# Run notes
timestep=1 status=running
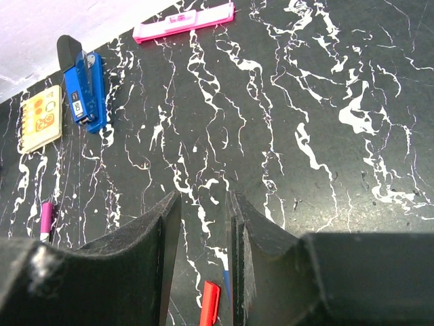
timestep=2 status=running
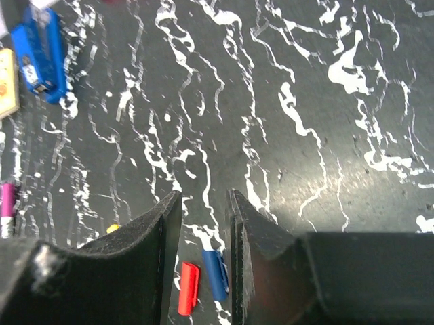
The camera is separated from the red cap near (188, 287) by 22.6 cm.
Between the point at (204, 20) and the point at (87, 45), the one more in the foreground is the point at (204, 20).
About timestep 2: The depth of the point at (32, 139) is 34.4 cm.
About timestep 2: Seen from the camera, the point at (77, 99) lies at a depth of 33.1 cm.
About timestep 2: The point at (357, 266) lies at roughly 3.3 cm from the camera.
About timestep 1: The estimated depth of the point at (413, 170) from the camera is 22.7 cm.
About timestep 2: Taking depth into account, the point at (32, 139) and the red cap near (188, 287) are 28.3 cm apart.
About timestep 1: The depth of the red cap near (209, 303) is 24.7 cm.
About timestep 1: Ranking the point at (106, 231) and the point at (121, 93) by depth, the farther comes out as the point at (121, 93).
